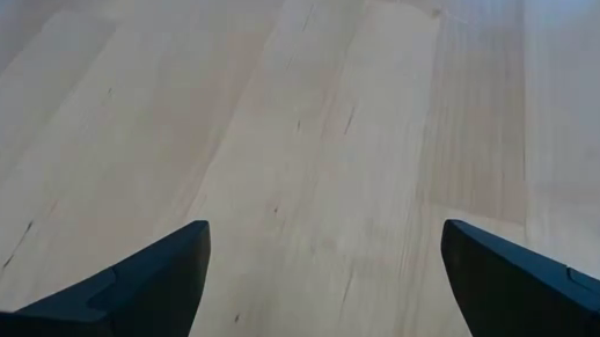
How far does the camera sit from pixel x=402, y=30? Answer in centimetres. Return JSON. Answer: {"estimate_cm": 22}
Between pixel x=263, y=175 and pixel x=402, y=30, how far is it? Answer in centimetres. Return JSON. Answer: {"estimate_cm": 12}
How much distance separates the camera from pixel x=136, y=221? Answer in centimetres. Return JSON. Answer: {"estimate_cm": 16}
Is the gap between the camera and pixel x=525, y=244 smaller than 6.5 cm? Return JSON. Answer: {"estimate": false}
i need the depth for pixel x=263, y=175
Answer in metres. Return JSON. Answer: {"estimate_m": 0.17}
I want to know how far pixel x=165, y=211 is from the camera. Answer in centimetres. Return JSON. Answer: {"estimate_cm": 17}
